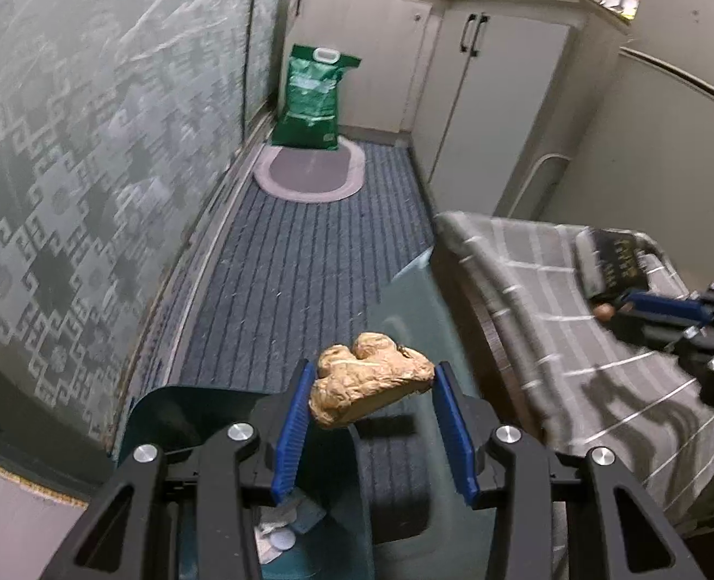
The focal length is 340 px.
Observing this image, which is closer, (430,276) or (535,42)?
(430,276)

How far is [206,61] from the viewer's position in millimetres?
493

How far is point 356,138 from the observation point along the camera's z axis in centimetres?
136.5

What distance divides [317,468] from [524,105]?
0.70 metres

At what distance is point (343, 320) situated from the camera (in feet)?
2.38

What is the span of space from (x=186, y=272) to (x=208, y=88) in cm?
38.3

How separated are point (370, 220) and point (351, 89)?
0.65 m

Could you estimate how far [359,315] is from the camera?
0.74 meters

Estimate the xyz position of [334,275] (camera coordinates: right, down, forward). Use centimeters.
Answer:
(-5.5, -3.5, 80.7)

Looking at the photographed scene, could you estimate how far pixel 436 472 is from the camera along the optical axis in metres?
0.18

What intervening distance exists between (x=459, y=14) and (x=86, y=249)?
1195 mm

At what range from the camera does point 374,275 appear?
829 mm

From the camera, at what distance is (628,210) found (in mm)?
339

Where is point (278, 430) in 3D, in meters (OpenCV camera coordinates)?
(-0.021, 0.037, 0.082)

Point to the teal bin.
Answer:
(316,571)

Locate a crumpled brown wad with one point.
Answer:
(369, 378)

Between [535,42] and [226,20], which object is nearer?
[535,42]

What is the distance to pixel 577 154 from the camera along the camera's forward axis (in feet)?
1.47

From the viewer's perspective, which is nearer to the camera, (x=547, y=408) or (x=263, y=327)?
(x=547, y=408)
